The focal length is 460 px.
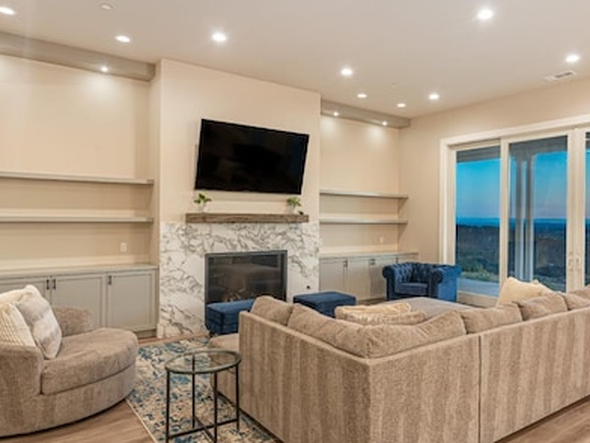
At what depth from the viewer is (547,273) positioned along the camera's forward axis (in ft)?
20.3

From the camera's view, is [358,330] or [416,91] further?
[416,91]

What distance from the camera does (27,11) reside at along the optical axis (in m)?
4.66

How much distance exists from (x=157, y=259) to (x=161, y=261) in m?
0.10

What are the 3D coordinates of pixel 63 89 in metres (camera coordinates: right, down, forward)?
(-2.66, -1.55, 5.80)

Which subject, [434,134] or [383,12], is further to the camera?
[434,134]

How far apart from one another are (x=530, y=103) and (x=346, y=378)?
5652mm

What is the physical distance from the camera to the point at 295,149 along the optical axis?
663cm

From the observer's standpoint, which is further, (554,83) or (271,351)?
(554,83)

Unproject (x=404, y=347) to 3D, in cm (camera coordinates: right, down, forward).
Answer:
(59, 67, 238)

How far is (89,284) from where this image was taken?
5426 mm

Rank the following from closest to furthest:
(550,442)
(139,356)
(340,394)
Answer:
1. (340,394)
2. (550,442)
3. (139,356)

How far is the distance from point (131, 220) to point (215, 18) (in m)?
2.64

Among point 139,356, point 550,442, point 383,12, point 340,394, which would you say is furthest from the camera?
point 139,356

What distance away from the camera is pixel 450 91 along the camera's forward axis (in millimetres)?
6501

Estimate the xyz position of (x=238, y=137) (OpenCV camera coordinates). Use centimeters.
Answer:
(-71, -110, 620)

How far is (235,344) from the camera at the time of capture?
3761 mm

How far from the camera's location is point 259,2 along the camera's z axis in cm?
414

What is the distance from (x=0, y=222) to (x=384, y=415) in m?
4.95

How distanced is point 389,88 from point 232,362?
480cm

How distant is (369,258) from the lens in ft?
25.3

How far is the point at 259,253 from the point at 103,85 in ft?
9.39

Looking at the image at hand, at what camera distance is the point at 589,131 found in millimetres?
5566
